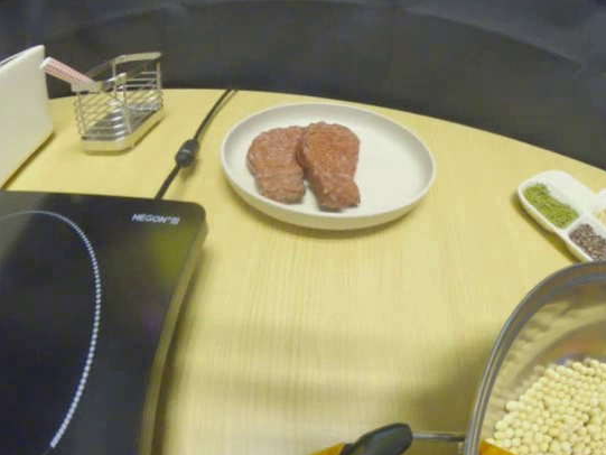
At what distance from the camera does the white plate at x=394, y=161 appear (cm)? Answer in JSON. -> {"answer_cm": 39.0}
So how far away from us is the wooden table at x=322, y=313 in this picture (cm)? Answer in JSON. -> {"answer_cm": 25.4}
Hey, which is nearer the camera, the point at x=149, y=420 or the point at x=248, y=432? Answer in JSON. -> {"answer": "point at x=149, y=420"}
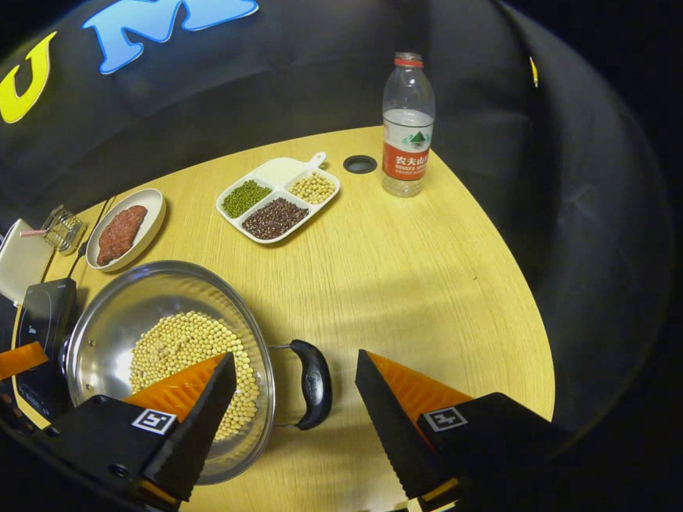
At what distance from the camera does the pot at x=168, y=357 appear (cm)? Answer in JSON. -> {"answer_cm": 21.9}
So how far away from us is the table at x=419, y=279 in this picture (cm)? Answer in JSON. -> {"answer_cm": 26.4}
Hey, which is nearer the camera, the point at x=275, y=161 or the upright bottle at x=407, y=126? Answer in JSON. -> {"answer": "upright bottle at x=407, y=126"}
